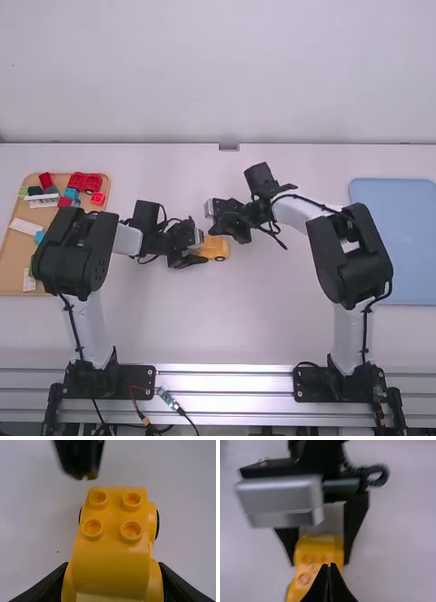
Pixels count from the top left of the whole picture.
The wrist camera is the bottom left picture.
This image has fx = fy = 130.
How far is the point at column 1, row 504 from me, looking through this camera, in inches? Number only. 6
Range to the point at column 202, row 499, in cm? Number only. 14
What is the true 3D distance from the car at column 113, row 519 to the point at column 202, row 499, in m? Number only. 0.12
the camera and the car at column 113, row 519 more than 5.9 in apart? no
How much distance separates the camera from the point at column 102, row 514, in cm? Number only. 7
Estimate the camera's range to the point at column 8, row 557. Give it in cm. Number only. 11
